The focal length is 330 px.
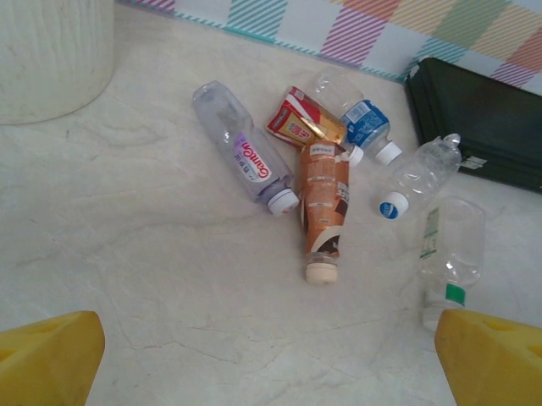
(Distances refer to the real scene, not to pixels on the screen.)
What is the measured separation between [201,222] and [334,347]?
0.191 m

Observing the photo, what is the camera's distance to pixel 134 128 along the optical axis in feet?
1.295

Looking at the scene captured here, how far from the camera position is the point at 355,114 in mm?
449

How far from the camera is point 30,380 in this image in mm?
66

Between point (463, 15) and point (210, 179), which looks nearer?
point (210, 179)

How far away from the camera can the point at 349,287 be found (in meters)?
0.378

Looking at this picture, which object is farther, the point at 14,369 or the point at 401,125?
the point at 401,125

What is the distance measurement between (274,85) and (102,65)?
24.4cm

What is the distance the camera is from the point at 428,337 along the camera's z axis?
37.7 centimetres

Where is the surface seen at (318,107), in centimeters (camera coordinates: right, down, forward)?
(6.5, -12.2, 42.0)

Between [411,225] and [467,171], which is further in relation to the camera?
[467,171]

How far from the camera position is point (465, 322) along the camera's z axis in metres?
0.080

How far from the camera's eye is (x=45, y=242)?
0.304m

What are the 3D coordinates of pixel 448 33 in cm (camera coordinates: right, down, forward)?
(32.4, -30.4, 58.4)

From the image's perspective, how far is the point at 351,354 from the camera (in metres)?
0.340

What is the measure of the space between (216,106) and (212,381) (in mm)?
286

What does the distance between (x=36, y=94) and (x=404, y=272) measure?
1.487 feet

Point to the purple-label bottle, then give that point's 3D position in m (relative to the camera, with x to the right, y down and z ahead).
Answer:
(246, 156), at (-0.021, -0.052, 0.363)
